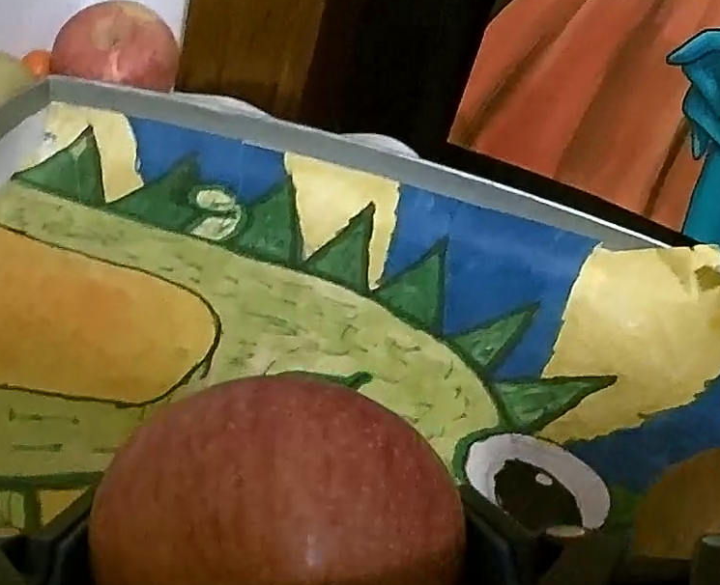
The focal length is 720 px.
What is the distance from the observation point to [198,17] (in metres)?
0.386

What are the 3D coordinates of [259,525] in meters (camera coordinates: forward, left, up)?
(0.099, 0.014, -0.034)

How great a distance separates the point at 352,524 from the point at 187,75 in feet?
1.184

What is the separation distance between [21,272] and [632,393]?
0.819ft

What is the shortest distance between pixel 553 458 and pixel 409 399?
56 mm

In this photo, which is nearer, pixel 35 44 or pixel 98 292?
pixel 98 292

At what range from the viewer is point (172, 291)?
0.854ft

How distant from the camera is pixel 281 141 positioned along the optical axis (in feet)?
1.060

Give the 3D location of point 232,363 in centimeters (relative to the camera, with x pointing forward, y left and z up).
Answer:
(23.9, 4.3, -2.4)

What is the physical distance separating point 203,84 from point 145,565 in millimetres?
357

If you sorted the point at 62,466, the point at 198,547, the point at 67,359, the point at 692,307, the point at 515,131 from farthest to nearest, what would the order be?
the point at 515,131 > the point at 692,307 > the point at 67,359 > the point at 62,466 > the point at 198,547

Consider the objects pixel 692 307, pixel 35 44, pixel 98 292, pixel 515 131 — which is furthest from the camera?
pixel 515 131

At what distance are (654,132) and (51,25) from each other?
1.652 ft

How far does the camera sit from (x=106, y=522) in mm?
104

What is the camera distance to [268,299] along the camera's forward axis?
27.1 cm

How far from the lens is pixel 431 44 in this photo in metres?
0.597

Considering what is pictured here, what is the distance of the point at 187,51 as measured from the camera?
39.9cm

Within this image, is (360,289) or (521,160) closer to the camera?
(360,289)

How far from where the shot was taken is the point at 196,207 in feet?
1.008

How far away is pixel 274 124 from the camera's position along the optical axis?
0.322m

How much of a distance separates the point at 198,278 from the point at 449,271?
0.370 feet

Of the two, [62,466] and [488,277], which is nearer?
[62,466]

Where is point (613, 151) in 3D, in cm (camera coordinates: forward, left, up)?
(62.3, -23.5, 13.0)
